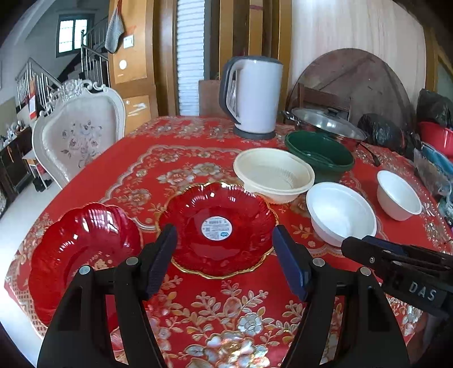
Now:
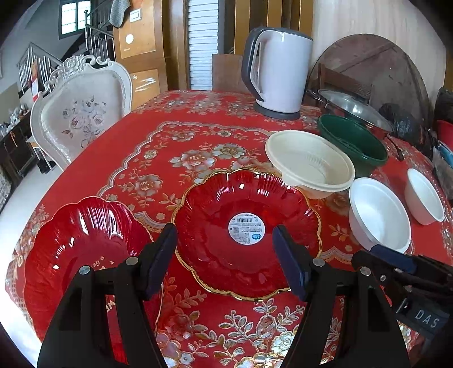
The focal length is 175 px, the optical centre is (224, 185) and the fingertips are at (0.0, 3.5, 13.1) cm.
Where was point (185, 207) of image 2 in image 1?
[166, 212]
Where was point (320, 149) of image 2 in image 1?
[285, 162]
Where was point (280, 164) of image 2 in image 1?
[244, 176]
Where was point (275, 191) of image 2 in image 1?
[240, 198]
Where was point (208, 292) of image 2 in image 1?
[182, 272]
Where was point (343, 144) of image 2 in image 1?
[307, 156]
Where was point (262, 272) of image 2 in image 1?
[227, 259]
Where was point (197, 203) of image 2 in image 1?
[176, 209]
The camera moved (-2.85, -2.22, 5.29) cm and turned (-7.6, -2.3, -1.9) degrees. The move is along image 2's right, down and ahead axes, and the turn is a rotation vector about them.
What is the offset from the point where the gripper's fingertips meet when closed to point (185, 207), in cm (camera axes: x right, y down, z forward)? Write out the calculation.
Same point in image 1: (166, 212)
Lens distortion: small
Corrected for the turn = (166, 212) rotated by (7.6, 2.3, 1.9) degrees = (174, 187)
Shift in y = 187 - 207 = -20 px
Pixels from centre = 187 - 185 = 2 px
Depth = (focal length * move down - pixels from centre * move ahead) / shift = (175 * (-2.22) - 2 * 5.29) / (-20) = (-388.5 - 10.58) / (-20) = -399.08 / (-20) = 20.0 cm
Right of the camera ≈ -4.6 cm
Down from the camera ≈ 2.6 cm
From the fingertips = (right, down, depth) - fingertips = (-4.6, 2.6, 20.0) - (0.0, 3.5, 13.1) = (-4.6, -0.9, 6.9) cm
If I closed now, would that point be between the fingertips? no
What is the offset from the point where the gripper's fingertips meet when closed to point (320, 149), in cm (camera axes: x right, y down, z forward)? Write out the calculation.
Same point in image 1: (285, 162)
Lens distortion: too large to triangulate
Estimated depth ≈ 27.1 cm
Right of the camera ≈ 17.0 cm
Down from the camera ≈ -6.3 cm
From the fingertips = (right, down, depth) - fingertips = (17.0, -6.3, 27.1) - (0.0, 3.5, 13.1) = (17.0, -9.8, 14.0) cm
If I closed now, would that point be between the fingertips? no
